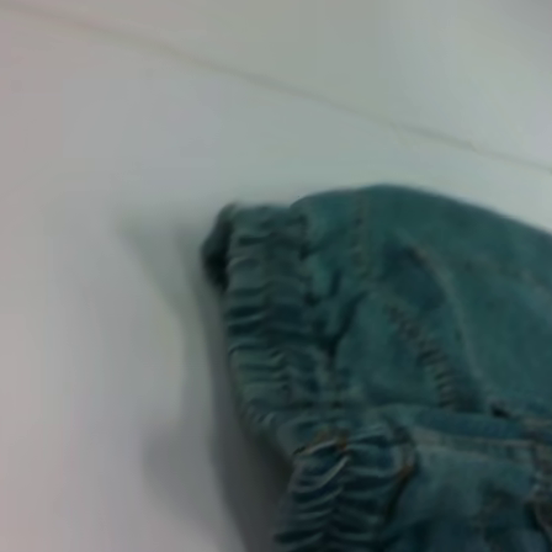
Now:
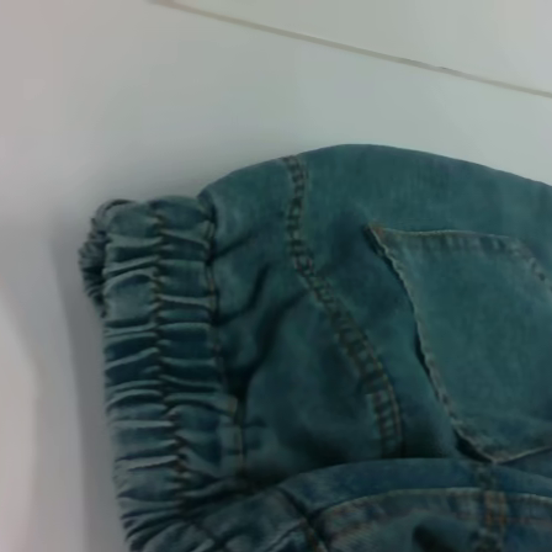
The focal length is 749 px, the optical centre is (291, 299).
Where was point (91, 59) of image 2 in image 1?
[195, 118]
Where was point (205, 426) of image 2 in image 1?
[305, 368]
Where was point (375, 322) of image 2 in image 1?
[425, 314]
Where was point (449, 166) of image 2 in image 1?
[469, 210]
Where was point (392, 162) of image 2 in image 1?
[426, 202]
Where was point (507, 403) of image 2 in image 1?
[533, 390]
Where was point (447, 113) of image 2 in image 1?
[461, 178]
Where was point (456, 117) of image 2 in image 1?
[468, 181]
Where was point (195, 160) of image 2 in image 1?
[275, 193]
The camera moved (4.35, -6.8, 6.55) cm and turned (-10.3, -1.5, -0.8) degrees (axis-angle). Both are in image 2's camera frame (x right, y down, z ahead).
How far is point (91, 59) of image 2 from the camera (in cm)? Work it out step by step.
Match in image 1: (195, 118)
Lens distortion: small
Corrected for the turn = (195, 118) rotated by (10.3, 1.5, 0.8) degrees = (213, -33)
Disparity in x = 213 - 91 = 122 px
Pixels from centre = 213 - 291 = -78 px
Depth = (focal length * move right - pixels from centre * move ahead) / disparity = (749 * 4.35 - (-78) * 6.55) / 122 = (3258.15 - (-510.9)) / 122 = 3769.05 / 122 = 30.9 cm
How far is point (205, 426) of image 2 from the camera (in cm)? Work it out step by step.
Match in image 1: (305, 368)
Lens distortion: small
Corrected for the turn = (305, 368) rotated by (10.3, 1.5, 0.8) degrees = (325, 233)
Disparity in y = 233 - 426 = -193 px
Pixels from centre = 233 - 299 = -66 px
Depth = (focal length * move down - pixels from centre * move ahead) / disparity = (749 * (-6.8) - (-66) * 6.55) / (-193) = (-5093.2 - (-432.3)) / (-193) = -4660.9 / (-193) = 24.1 cm
